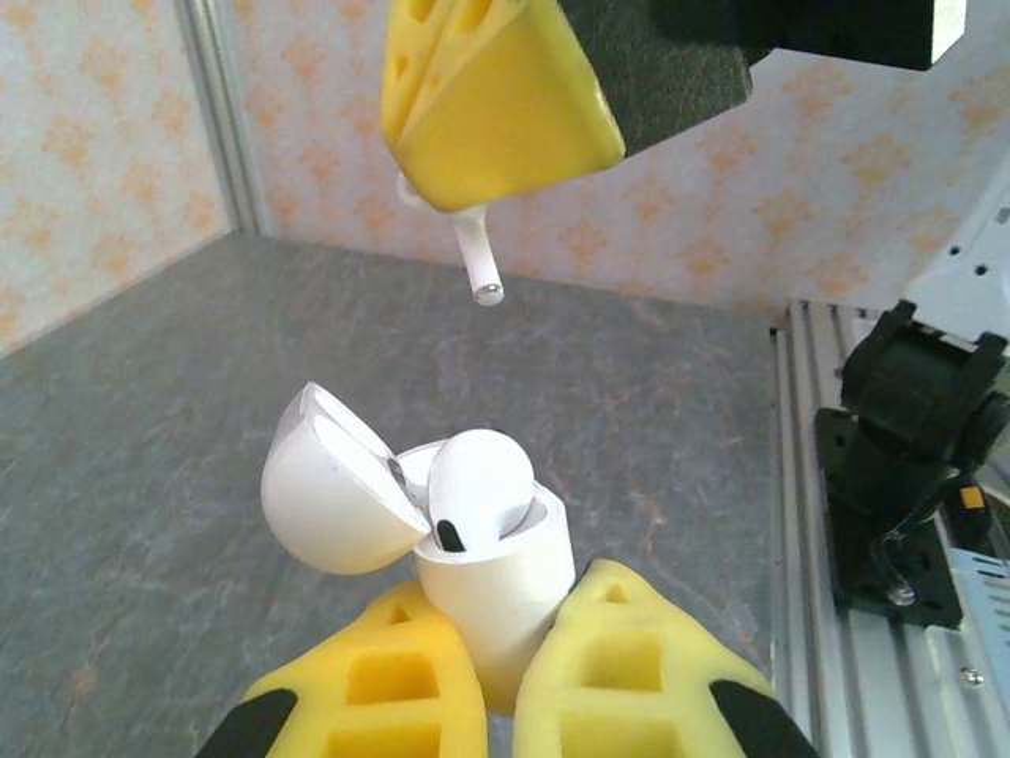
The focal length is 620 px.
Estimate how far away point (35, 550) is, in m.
0.409
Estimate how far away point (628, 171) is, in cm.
68.7
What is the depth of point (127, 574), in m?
0.394
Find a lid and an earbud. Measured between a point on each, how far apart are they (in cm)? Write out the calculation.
Lid: at (335, 488), depth ≈ 7.0 cm
Earbud: at (482, 472), depth ≈ 8.2 cm
Difference in the image plane ≈ 1.6 cm
Depth difference = 8.2 - 7.0 = 1.2 cm
Straight-line distance = sqrt(difference in the image plane^2 + depth difference^2) = sqrt(1.6^2 + 1.2^2) = 2.0 cm
